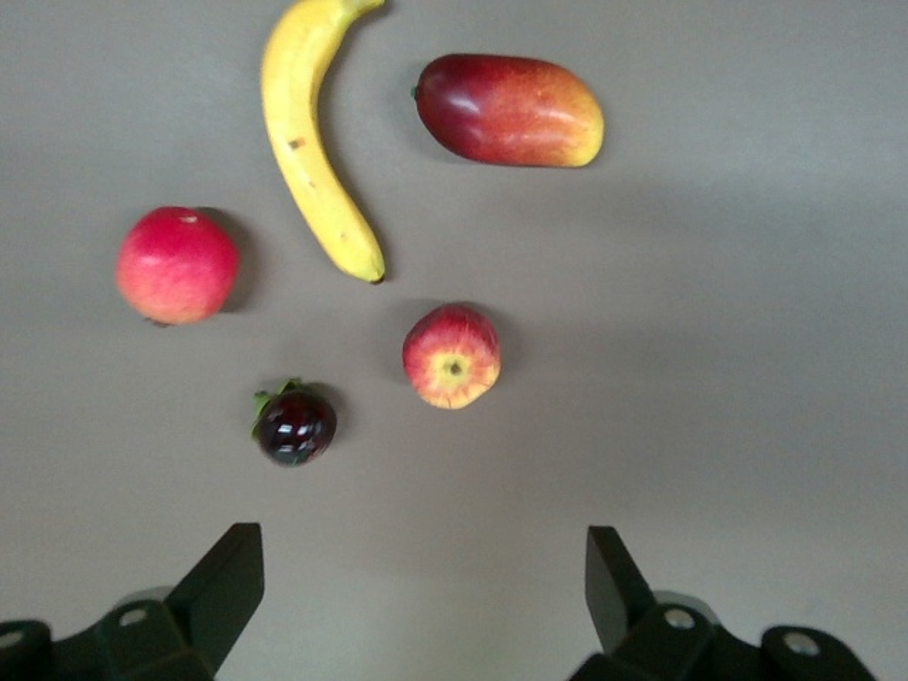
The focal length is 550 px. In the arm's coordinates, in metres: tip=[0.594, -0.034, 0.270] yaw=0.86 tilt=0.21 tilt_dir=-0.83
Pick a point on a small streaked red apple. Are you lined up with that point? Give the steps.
Small streaked red apple: at (451, 353)
Going straight down, the gripper lands at: (450, 344)
Offset right in the picture ~ 0.000 m
Offset up in the picture ~ -0.006 m
Picture right, in the arm's axes = (cos(yaw), sin(yaw)) = (cos(0.86), sin(0.86)) = (0.652, 0.758)
Picture up, in the arm's axes = (-sin(yaw), cos(yaw)) = (-0.758, 0.652)
Move = offset right * picture right + offset up * picture up = 0.000 * (0.652, 0.758) + (-0.006) * (-0.758, 0.652) = (0.005, -0.004) m
Goal = tip + move = (0.594, -0.034) + (0.005, -0.004) = (0.599, -0.038) m
Length of the move = sqrt(0.005**2 + (-0.004)**2) = 0.006 m
Lined up (within 0.02 m)? 0.006 < 0.02, so yes
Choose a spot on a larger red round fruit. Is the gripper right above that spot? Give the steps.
Larger red round fruit: at (178, 263)
Going straight down, the gripper lands at: (450, 344)
Offset right in the picture ~ -0.176 m
Offset up in the picture ~ 0.058 m
Picture right, in the arm's axes = (cos(yaw), sin(yaw)) = (cos(0.86), sin(0.86)) = (0.652, 0.758)
Picture up, in the arm's axes = (-sin(yaw), cos(yaw)) = (-0.758, 0.652)
Move = offset right * picture right + offset up * picture up = -0.176 * (0.652, 0.758) + 0.058 * (-0.758, 0.652) = (-0.159, -0.096) m
Goal = tip + move = (0.594, -0.034) + (-0.159, -0.096) = (0.435, -0.130) m
Length of the move = sqrt((-0.159)**2 + (-0.096)**2) = 0.186 m
Lined up (within 0.02 m)? 0.186 >= 0.02, so no
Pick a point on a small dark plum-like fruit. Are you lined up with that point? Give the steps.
Small dark plum-like fruit: at (294, 429)
Going straight down, the gripper lands at: (450, 344)
Offset right in the picture ~ -0.120 m
Offset up in the picture ~ -0.070 m
Picture right, in the arm's axes = (cos(yaw), sin(yaw)) = (cos(0.86), sin(0.86)) = (0.652, 0.758)
Picture up, in the arm's axes = (-sin(yaw), cos(yaw)) = (-0.758, 0.652)
Move = offset right * picture right + offset up * picture up = -0.120 * (0.652, 0.758) + (-0.070) * (-0.758, 0.652) = (-0.025, -0.137) m
Goal = tip + move = (0.594, -0.034) + (-0.025, -0.137) = (0.569, -0.171) m
Length of the move = sqrt((-0.025)**2 + (-0.137)**2) = 0.139 m
Lined up (within 0.02 m)? 0.139 >= 0.02, so no
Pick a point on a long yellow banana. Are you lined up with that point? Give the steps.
Long yellow banana: at (307, 36)
Going straight down, the gripper lands at: (450, 344)
Offset right in the picture ~ -0.088 m
Offset up in the picture ~ 0.195 m
Picture right, in the arm's axes = (cos(yaw), sin(yaw)) = (cos(0.86), sin(0.86)) = (0.652, 0.758)
Picture up, in the arm's axes = (-sin(yaw), cos(yaw)) = (-0.758, 0.652)
Move = offset right * picture right + offset up * picture up = -0.088 * (0.652, 0.758) + 0.195 * (-0.758, 0.652) = (-0.205, 0.060) m
Goal = tip + move = (0.594, -0.034) + (-0.205, 0.060) = (0.389, 0.026) m
Length of the move = sqrt((-0.205)**2 + 0.060**2) = 0.214 m
Lined up (within 0.02 m)? 0.214 >= 0.02, so no
